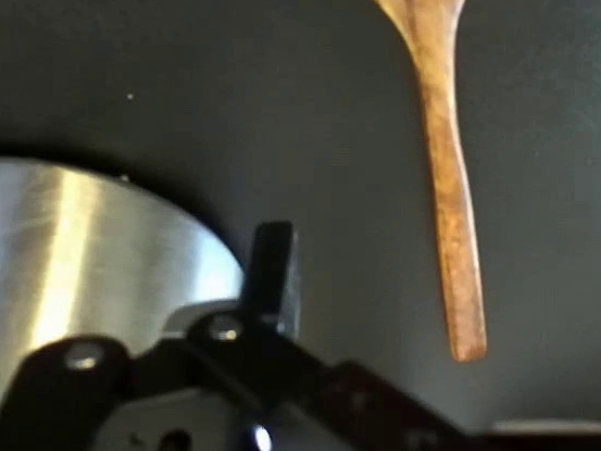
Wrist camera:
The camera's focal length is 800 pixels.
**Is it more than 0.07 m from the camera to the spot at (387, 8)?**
yes

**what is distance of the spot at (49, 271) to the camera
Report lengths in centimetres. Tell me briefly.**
The spot at (49, 271) appears at a camera distance of 20.4 cm.

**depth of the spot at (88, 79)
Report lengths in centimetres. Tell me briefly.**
The range from the camera to the spot at (88, 79) is 19.9 cm.

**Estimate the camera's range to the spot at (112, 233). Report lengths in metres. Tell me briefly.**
Seen from the camera, the spot at (112, 233) lies at a depth of 0.217 m.

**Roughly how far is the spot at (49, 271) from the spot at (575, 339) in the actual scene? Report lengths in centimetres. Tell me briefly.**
The estimated distance from the spot at (575, 339) to the spot at (49, 271) is 19.3 cm.

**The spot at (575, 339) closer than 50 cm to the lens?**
yes

